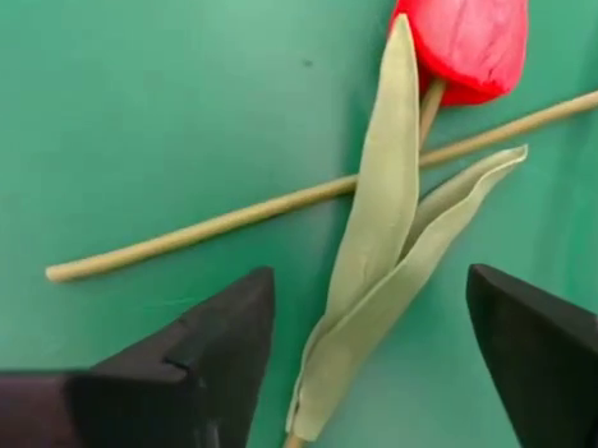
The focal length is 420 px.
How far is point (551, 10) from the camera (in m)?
0.14
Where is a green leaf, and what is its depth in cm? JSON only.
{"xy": [345, 345], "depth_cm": 10.9}
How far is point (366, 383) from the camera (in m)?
0.12
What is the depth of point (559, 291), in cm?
13.2
